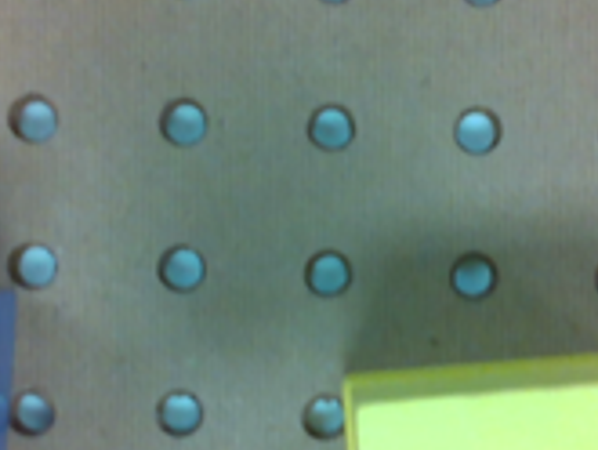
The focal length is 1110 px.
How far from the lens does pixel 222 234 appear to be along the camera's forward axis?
19.1 centimetres

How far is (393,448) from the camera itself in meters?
0.161

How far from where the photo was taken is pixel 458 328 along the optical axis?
0.192m

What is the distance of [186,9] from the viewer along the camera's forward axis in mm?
192

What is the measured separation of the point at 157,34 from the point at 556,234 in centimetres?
7.7

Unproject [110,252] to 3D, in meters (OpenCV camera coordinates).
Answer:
(-0.032, 0.005, 0.191)

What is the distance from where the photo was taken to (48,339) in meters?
0.191

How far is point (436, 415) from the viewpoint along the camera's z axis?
0.528 feet

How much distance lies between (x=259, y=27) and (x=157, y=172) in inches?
1.19

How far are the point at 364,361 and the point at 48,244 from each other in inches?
2.27

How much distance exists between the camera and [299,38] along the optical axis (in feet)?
0.630

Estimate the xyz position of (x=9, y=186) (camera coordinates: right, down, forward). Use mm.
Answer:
(-49, -6, 191)

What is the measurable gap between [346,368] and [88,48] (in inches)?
2.76

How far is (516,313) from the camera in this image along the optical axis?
19.2cm

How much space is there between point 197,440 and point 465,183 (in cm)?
6.4

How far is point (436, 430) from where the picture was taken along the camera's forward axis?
0.528 feet

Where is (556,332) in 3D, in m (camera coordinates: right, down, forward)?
(0.045, 0.019, 0.192)

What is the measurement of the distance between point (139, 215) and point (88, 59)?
2.8 centimetres
